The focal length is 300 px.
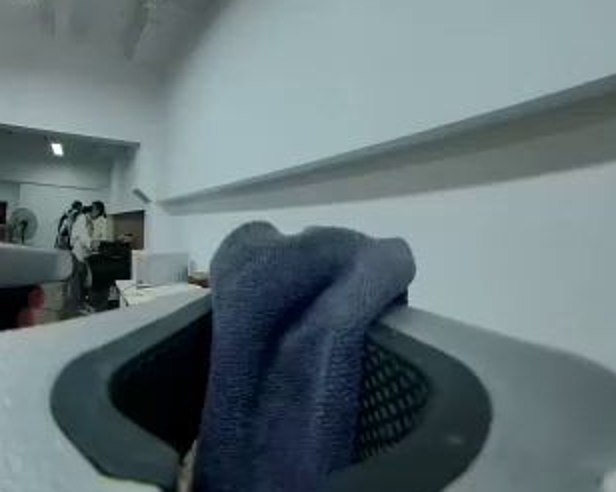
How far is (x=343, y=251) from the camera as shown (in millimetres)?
97

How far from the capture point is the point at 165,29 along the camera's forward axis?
2.144 metres

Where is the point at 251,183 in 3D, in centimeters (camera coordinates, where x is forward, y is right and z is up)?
(163.1, -31.5, 33.9)

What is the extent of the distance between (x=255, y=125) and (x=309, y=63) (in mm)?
455

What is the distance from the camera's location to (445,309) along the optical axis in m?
0.968

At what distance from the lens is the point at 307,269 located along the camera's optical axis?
9.2 cm

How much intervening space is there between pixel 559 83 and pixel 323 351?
770mm

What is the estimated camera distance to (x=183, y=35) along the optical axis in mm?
2283

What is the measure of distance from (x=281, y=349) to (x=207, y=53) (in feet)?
7.947

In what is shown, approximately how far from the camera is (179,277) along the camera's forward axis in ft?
7.886

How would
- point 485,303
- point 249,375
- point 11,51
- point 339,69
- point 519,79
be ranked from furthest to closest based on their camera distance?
point 11,51 > point 339,69 > point 485,303 > point 519,79 > point 249,375

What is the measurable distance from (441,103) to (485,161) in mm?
227

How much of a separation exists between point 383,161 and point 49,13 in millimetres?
3345

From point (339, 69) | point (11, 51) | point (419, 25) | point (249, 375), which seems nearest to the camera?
point (249, 375)

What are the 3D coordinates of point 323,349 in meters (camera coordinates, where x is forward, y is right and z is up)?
(0.093, 0.005, -0.030)

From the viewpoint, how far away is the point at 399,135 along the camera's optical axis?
2.729 feet

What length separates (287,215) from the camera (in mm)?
1524

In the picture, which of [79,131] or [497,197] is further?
[79,131]

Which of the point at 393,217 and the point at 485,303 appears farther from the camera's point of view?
the point at 393,217

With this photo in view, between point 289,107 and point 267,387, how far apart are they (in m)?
1.273

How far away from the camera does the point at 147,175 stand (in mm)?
2938

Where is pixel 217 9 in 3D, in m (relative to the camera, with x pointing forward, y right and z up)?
(1.743, -0.692, 1.761)

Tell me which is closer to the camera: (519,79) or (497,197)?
(519,79)
